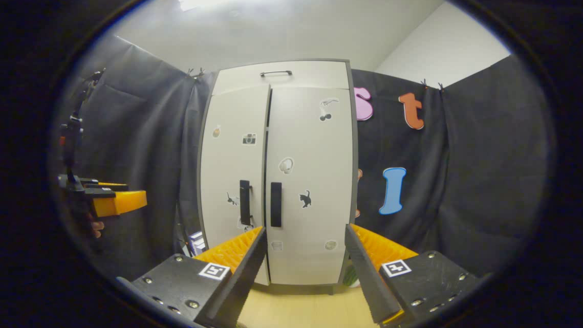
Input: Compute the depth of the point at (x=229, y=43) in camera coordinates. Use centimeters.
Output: about 132.6 cm
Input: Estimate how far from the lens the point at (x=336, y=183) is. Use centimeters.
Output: about 45.4 cm
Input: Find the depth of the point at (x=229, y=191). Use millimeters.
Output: about 456 mm
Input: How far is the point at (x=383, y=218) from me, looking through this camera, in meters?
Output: about 0.816 m
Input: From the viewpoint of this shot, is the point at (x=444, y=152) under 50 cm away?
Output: no
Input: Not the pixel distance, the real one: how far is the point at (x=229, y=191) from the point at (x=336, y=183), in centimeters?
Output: about 31.6 cm
